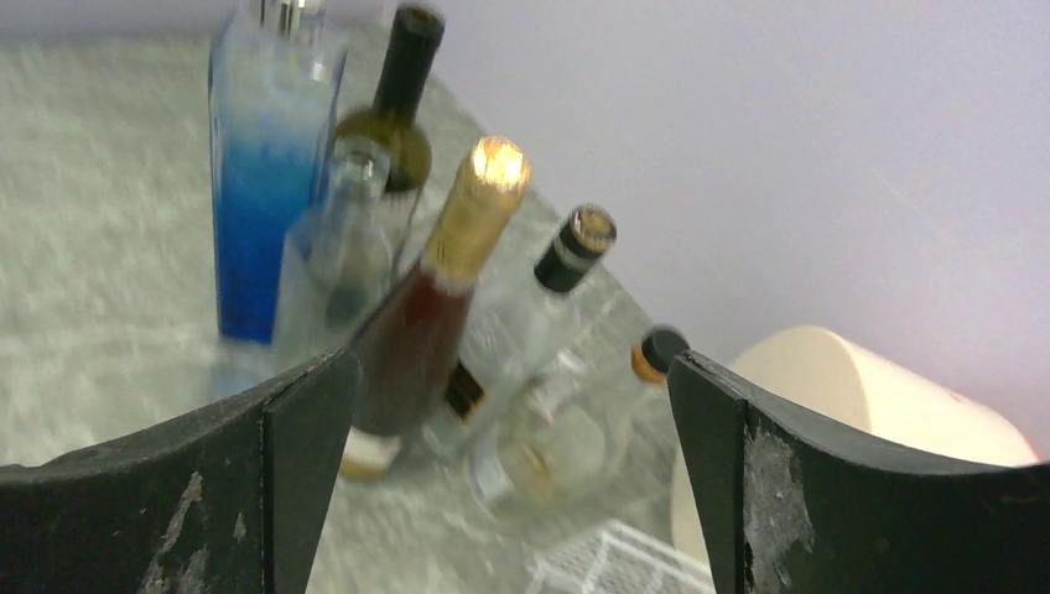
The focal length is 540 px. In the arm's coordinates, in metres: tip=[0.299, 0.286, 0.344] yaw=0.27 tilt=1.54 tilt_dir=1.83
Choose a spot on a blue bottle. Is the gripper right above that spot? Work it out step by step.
Blue bottle: pixel (279, 56)
Where the gripper would land: (335, 579)
Error right in the picture ~ -0.108 m
Error up in the picture ~ 0.176 m
Picture right, in the arm's axes = (cos(yaw), sin(yaw)) = (cos(0.27), sin(0.27)) = (0.964, 0.267)
Picture up, in the arm's axes = (-sin(yaw), cos(yaw)) = (-0.267, 0.964)
Move = error right * picture right + error up * picture up = -0.108 * (0.964, 0.267) + 0.176 * (-0.267, 0.964) = (-0.151, 0.141) m
Goal = tip + move = (0.299, 0.286) + (-0.151, 0.141) = (0.148, 0.427) m
Length of the move = sqrt((-0.151)**2 + 0.141**2) = 0.207 m
Lined up (within 0.02 m)? 0.207 >= 0.02, so no
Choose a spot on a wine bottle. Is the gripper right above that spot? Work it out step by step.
Wine bottle: pixel (380, 120)
Where the gripper would land: (335, 579)
Error right in the picture ~ -0.056 m (as if seen from straight overhead; perspective puts the point's pixel right of the landing spot)
Error up in the picture ~ 0.233 m
Picture right, in the arm's axes = (cos(yaw), sin(yaw)) = (cos(0.27), sin(0.27)) = (0.964, 0.267)
Picture up, in the arm's axes = (-sin(yaw), cos(yaw)) = (-0.267, 0.964)
Move = error right * picture right + error up * picture up = -0.056 * (0.964, 0.267) + 0.233 * (-0.267, 0.964) = (-0.116, 0.210) m
Goal = tip + move = (0.299, 0.286) + (-0.116, 0.210) = (0.183, 0.496) m
Length of the move = sqrt((-0.116)**2 + 0.210**2) = 0.240 m
Lined up (within 0.02 m)? 0.240 >= 0.02, so no
